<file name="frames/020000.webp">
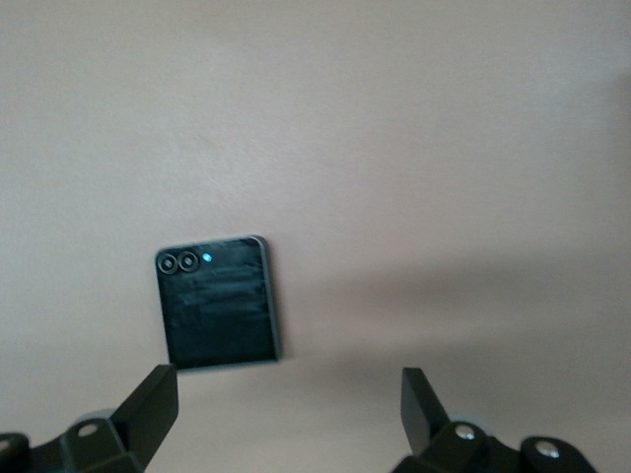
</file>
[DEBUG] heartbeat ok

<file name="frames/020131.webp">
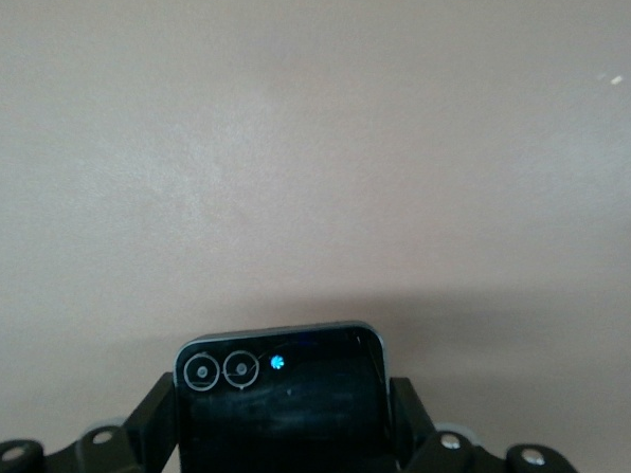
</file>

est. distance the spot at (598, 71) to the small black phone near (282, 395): 238 mm
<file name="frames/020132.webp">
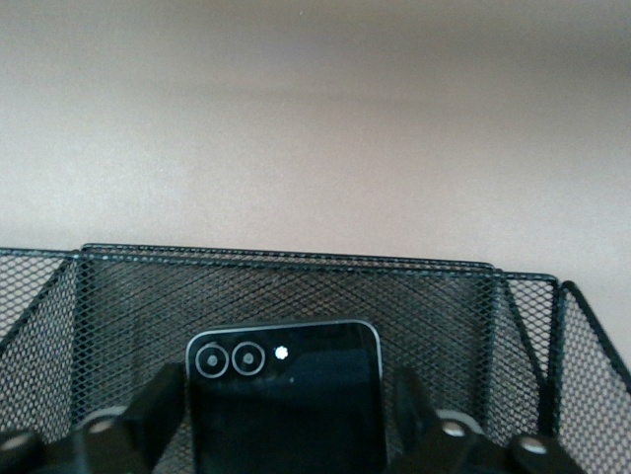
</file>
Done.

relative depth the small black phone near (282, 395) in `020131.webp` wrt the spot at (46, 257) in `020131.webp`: -71 mm
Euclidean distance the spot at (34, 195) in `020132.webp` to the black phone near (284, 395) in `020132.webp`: 196 mm
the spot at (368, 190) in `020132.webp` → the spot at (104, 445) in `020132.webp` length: 176 mm
